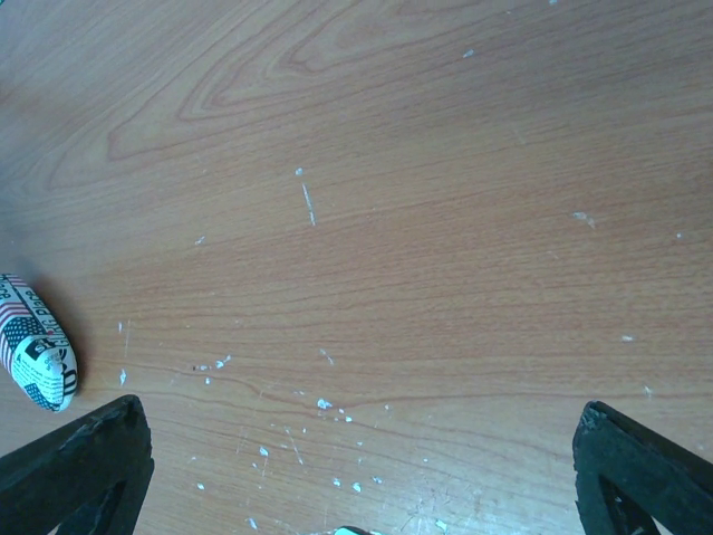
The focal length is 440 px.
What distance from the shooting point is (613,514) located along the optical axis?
8.1 cm

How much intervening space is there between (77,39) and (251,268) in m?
0.287

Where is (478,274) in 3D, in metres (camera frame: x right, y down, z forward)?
(0.051, 0.003, 0.185)

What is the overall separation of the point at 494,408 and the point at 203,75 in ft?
0.852

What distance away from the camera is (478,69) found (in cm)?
18.4

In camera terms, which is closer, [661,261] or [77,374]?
[661,261]

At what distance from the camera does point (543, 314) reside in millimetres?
171

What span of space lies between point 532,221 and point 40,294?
1.444 feet

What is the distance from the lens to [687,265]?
0.478ft

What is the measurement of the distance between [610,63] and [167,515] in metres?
0.366

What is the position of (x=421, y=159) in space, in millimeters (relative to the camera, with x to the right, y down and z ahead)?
(29, -49, 198)

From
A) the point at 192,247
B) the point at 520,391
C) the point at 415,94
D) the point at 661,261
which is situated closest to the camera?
the point at 661,261

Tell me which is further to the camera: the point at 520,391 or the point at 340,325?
the point at 340,325

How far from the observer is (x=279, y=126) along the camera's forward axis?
0.245m

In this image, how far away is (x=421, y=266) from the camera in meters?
0.199

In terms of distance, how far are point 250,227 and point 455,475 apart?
170 millimetres

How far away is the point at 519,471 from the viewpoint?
0.176m

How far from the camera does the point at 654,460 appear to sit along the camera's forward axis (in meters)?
0.070

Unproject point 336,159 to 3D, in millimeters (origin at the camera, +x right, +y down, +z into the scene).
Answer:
(-10, -55, 224)

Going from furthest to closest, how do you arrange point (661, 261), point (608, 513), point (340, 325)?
point (340, 325), point (661, 261), point (608, 513)

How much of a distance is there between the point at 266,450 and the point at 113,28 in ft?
1.104

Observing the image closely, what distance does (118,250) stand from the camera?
1.098 ft

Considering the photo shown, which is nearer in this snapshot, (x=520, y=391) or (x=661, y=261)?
(x=661, y=261)
